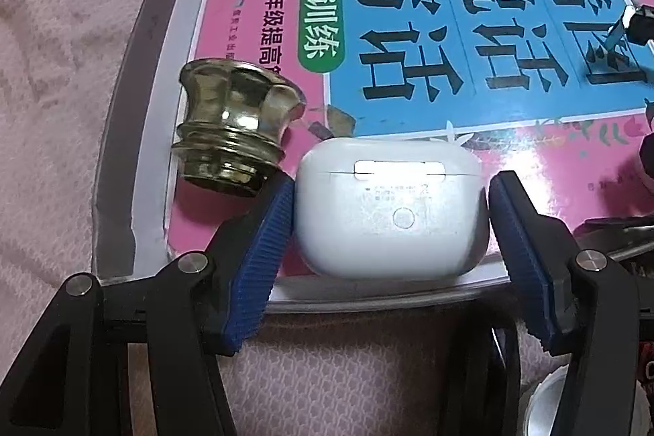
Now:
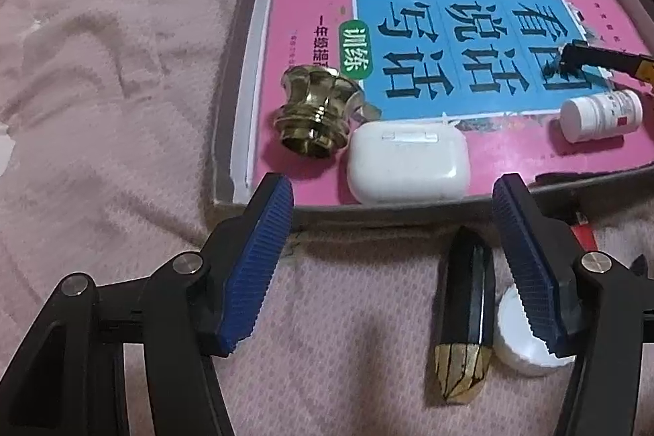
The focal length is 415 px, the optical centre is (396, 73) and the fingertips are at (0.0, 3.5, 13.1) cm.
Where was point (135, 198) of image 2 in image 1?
[21, 251]
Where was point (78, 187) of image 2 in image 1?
out of view
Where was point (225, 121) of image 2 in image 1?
[118, 146]
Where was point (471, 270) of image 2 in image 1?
[486, 377]
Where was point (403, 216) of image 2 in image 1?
[381, 296]
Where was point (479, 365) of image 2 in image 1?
out of view
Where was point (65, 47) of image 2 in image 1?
out of view
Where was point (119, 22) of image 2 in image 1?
[29, 4]
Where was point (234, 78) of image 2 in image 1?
[142, 76]
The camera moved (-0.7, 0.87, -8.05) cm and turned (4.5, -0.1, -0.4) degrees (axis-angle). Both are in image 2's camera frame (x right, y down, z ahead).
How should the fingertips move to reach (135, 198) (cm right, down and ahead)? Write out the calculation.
Match in image 1: (21, 251)
Lens distortion: too large to triangulate
Estimated depth ~ 17.0 cm
Right of the camera ~ -13.0 cm
Down from the camera ~ 6.2 cm
From the fingertips = (right, down, depth) - fingertips = (-13.0, 6.2, 17.0) - (0.0, 3.5, 13.1) = (-13.0, 2.7, 3.9) cm
Between the fingers? no
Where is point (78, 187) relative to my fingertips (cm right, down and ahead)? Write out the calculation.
Match in image 1: out of view, so can't triangulate
Estimated depth ~ 16.7 cm
Right of the camera ~ -16.9 cm
Down from the camera ~ 6.1 cm
From the fingertips = (right, down, depth) - fingertips = (-16.9, 6.1, 16.7) - (0.0, 3.5, 13.1) = (-16.9, 2.6, 3.6) cm
Between the fingers? no
